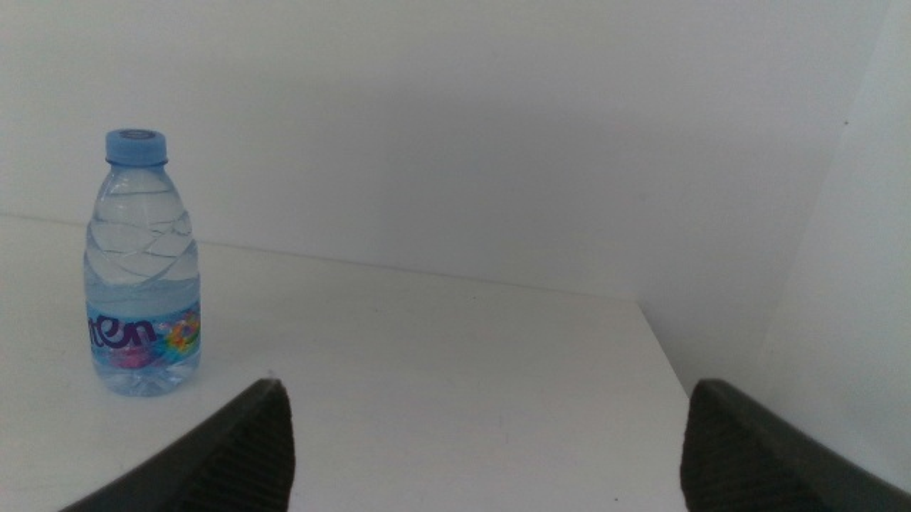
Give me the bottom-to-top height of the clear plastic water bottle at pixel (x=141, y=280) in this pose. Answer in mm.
164
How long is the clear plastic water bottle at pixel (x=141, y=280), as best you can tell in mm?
165
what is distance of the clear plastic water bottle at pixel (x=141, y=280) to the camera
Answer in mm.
383
